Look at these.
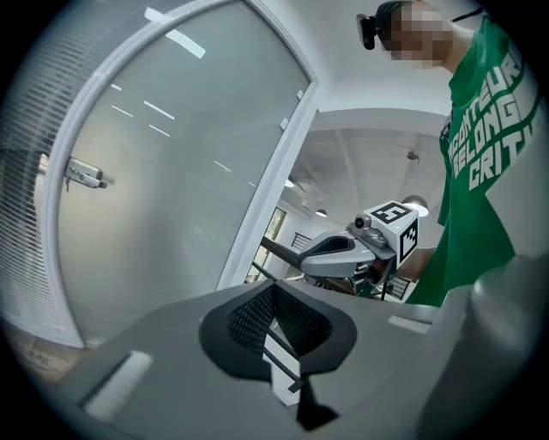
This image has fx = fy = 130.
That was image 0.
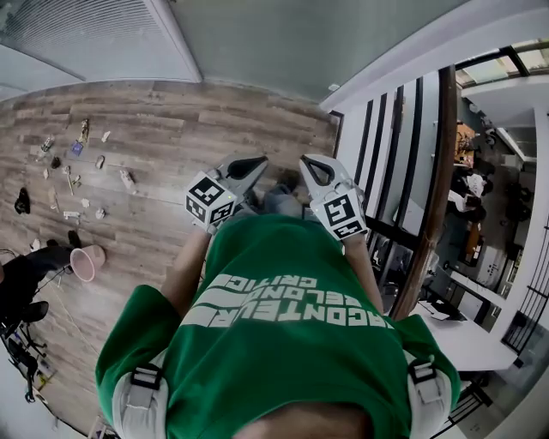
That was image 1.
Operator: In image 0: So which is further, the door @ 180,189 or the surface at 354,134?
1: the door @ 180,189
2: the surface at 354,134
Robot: 2: the surface at 354,134
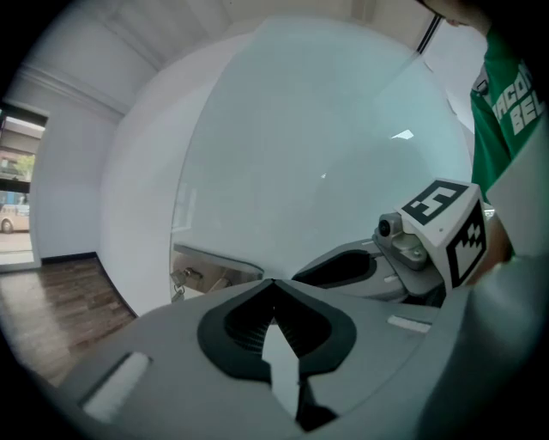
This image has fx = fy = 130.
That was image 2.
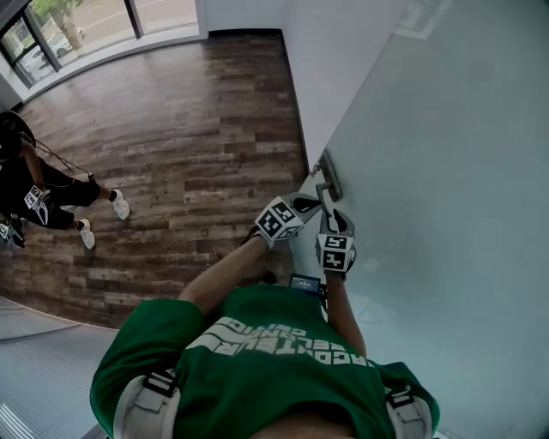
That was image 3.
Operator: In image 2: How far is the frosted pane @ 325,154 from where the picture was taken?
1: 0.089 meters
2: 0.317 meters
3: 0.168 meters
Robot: 3: 0.168 meters
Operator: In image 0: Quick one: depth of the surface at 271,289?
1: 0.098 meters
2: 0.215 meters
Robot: 1: 0.098 meters
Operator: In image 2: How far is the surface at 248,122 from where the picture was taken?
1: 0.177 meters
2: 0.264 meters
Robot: 1: 0.177 meters
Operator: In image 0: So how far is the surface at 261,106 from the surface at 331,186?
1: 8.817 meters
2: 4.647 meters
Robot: 2: 4.647 meters
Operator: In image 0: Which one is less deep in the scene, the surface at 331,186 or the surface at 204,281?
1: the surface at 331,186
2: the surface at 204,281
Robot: 2: the surface at 204,281
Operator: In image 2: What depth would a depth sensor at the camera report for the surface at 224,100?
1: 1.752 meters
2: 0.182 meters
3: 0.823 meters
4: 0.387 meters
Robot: 2: 0.182 meters
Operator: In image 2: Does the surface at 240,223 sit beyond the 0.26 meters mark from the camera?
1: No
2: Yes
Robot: 1: No
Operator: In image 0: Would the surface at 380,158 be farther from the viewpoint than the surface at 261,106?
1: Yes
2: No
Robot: 1: Yes
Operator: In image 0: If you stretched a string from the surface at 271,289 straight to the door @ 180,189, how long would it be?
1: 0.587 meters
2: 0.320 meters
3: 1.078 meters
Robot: 1: 0.587 meters
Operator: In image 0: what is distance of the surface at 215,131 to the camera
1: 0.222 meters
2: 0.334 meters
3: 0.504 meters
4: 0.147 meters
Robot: 3: 0.504 meters
